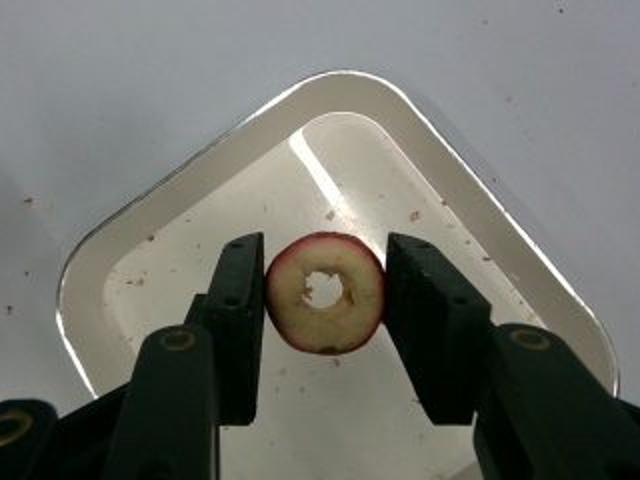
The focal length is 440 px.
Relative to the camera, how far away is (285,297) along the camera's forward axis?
0.275 ft

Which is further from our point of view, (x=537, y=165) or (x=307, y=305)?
(x=537, y=165)

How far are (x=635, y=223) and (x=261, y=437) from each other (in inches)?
5.99

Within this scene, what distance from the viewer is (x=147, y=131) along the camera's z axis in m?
0.181

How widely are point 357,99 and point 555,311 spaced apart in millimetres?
101

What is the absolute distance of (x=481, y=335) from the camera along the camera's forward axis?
2.83 inches

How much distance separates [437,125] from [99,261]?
0.142 metres

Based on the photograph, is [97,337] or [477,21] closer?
[97,337]

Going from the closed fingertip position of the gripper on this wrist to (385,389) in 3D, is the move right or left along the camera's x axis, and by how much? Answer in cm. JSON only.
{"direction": "right", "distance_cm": 2.2}

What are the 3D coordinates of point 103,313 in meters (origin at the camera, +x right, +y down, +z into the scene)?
(-0.086, 0.029, 0.164)

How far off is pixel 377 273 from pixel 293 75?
4.89 inches

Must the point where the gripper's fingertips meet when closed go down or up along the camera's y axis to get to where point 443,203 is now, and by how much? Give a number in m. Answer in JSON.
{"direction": "up", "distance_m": 0.022}

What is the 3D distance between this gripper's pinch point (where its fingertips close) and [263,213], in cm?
6.3

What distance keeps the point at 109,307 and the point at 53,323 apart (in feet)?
0.089

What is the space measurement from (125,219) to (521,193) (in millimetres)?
147

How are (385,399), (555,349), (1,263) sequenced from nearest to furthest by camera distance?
(555,349) → (385,399) → (1,263)

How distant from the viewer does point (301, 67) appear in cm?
18.1

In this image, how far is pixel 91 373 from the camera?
14.7 cm

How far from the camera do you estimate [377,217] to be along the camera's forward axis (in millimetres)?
164

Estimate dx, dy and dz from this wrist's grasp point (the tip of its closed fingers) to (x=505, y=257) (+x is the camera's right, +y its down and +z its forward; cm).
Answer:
(6.3, -0.3, 4.1)

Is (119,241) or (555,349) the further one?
(119,241)

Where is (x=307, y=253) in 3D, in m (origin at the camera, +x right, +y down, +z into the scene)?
(-0.003, 0.003, 0.084)

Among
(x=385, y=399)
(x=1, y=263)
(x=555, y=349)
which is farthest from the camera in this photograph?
(x=1, y=263)

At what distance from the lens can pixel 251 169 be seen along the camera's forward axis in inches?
6.76

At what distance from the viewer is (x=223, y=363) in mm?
71

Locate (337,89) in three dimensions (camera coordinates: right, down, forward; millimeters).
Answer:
(6, -56, 163)

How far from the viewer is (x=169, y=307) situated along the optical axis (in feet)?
0.538
